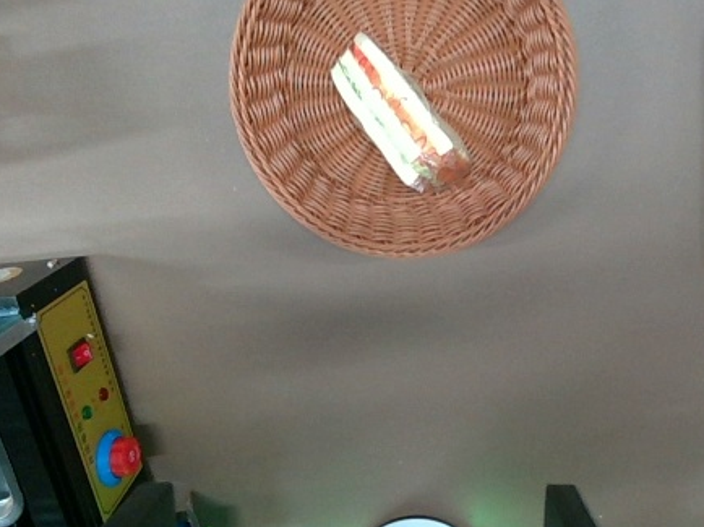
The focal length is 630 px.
The distance from the fingertips to the sandwich @ (399, 114) is 39.0 cm.
